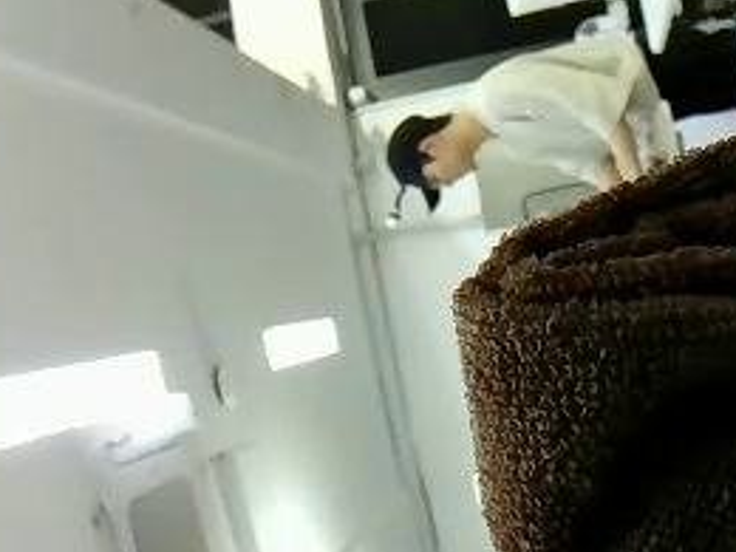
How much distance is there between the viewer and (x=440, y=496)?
21.248ft

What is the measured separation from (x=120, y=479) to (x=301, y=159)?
2.991 m

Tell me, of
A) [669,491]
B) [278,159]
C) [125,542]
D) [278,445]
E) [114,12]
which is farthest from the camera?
[278,159]

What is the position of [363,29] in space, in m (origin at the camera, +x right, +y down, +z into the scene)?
(-0.054, -1.566, 6.449)

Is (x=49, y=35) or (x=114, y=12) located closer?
(x=49, y=35)

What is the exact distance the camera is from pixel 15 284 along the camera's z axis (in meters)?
2.801

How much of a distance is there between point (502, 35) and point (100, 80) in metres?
3.441

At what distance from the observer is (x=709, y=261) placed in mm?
114

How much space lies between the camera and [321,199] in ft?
19.654

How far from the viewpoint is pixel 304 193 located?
18.716 feet

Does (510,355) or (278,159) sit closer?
(510,355)

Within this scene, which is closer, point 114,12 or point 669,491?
point 669,491

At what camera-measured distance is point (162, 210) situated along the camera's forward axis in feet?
12.720

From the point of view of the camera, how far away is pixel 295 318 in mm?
5065

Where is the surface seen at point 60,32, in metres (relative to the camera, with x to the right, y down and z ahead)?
(-1.062, -0.822, 3.350)

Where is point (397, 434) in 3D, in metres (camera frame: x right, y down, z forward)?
(0.173, 0.977, 6.311)

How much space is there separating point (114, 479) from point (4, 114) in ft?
3.734

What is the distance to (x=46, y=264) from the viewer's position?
9.789 ft

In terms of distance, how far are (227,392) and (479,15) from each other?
11.218 ft

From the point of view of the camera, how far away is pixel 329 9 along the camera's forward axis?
6316 millimetres

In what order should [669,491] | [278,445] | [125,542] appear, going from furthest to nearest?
1. [278,445]
2. [125,542]
3. [669,491]

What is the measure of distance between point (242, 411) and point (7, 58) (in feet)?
5.858

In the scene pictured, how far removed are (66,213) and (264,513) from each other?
5.110ft
